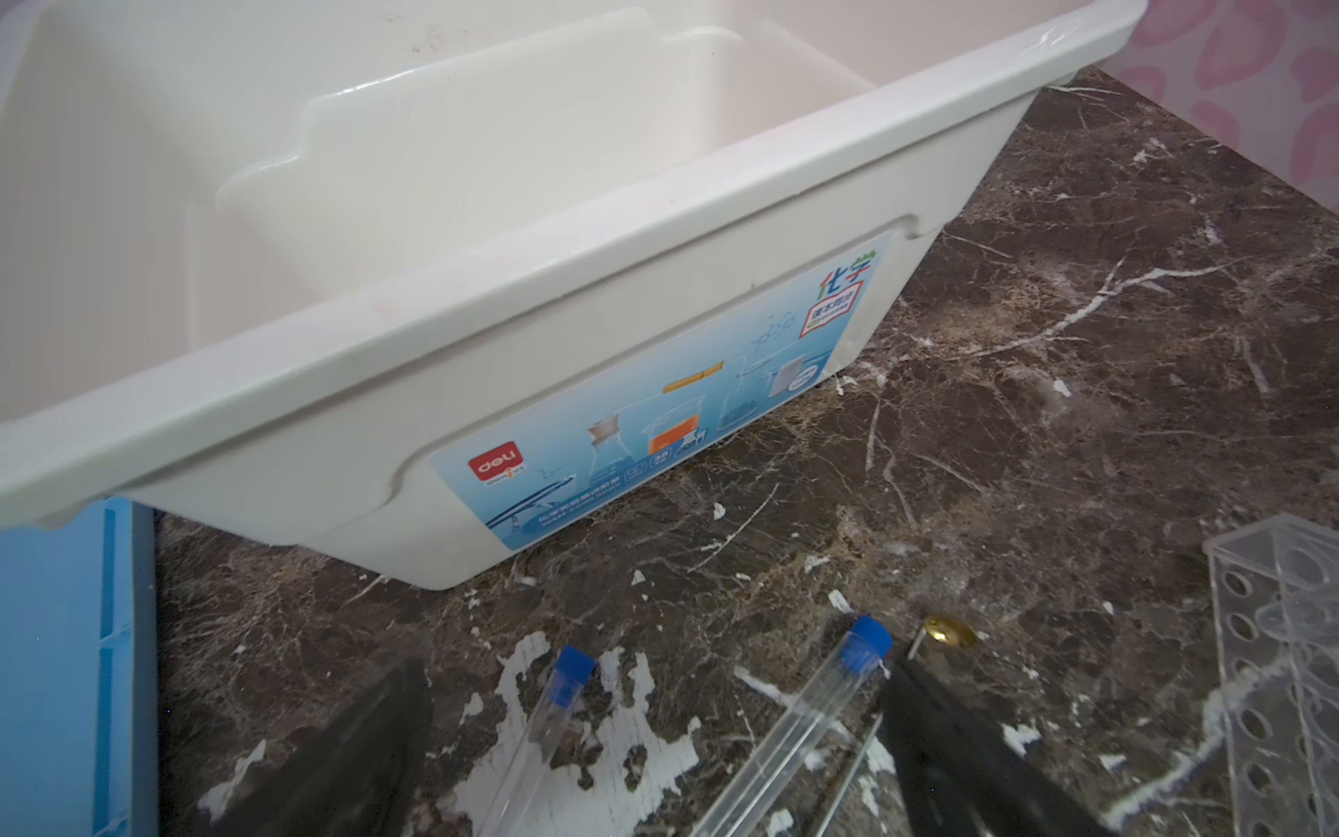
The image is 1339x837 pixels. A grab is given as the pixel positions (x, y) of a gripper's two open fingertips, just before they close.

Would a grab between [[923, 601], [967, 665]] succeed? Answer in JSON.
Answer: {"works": true}

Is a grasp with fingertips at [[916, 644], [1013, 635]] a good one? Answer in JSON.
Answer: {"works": false, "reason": "slips"}

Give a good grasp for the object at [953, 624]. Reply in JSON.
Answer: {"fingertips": [[938, 591], [965, 676]]}

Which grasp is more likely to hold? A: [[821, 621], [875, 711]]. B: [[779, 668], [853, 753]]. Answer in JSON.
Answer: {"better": "A", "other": "slips"}

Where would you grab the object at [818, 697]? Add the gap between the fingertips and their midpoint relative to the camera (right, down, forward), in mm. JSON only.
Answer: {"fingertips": [[805, 635], [880, 714]], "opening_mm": 39, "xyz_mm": [81, 103, 202]}

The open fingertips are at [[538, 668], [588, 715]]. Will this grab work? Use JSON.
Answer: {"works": true}

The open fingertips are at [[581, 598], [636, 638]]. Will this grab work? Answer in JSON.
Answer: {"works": false, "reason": "misses"}

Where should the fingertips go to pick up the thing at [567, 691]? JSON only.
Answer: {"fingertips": [[534, 661], [604, 709]]}

